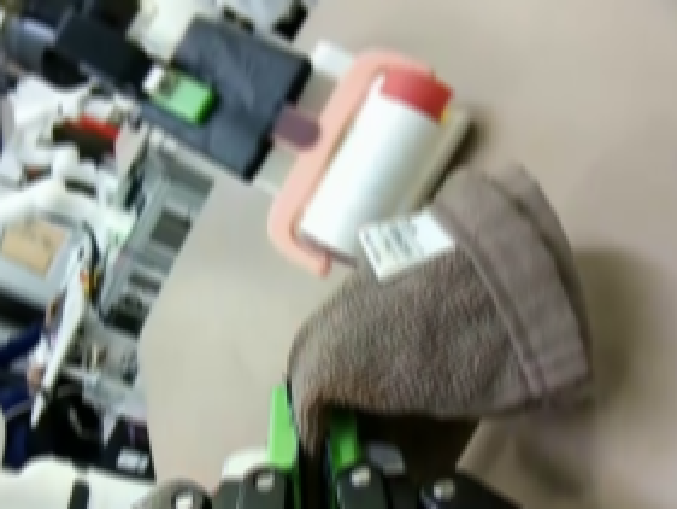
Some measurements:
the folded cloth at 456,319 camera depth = 0.130 m
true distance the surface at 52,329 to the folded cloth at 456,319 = 2.504 m
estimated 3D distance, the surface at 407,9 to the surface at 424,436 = 0.432 m
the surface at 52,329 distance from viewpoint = 2.222 m
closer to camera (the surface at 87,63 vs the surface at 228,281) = The surface at 87,63
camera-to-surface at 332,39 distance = 0.604 m
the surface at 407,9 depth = 0.476 m
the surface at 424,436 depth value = 0.154 m
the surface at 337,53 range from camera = 0.344 m
